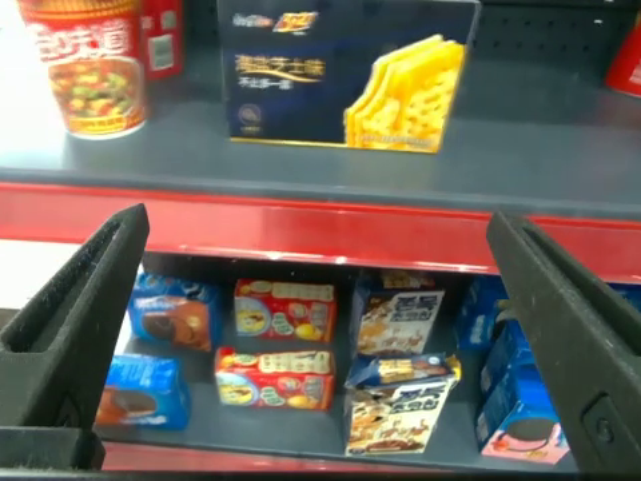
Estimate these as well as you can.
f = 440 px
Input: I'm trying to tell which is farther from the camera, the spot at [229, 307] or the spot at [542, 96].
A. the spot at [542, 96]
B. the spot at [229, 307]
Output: B. the spot at [229, 307]
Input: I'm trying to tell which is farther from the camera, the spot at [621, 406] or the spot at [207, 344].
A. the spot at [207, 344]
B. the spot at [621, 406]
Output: A. the spot at [207, 344]
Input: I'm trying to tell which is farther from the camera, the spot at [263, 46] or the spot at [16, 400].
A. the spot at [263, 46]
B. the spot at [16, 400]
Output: A. the spot at [263, 46]
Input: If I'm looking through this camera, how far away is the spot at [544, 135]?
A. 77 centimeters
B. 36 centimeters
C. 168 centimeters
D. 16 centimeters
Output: B. 36 centimeters
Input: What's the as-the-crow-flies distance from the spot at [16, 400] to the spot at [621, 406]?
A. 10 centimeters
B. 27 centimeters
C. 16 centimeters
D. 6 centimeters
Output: A. 10 centimeters
